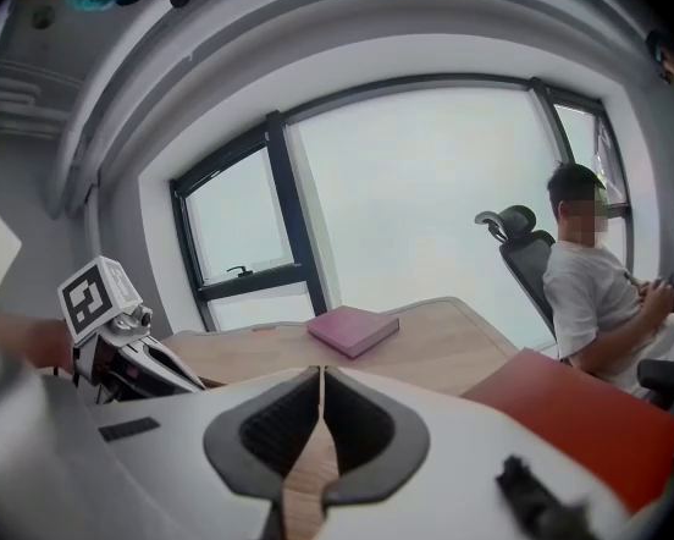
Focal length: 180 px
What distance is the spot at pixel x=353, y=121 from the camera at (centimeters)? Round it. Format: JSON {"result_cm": 85}
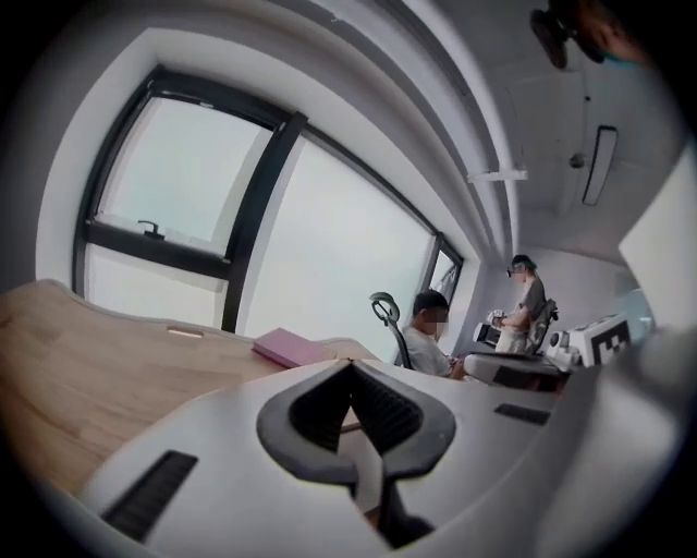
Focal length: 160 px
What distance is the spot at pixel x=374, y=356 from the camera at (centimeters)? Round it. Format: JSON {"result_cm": 66}
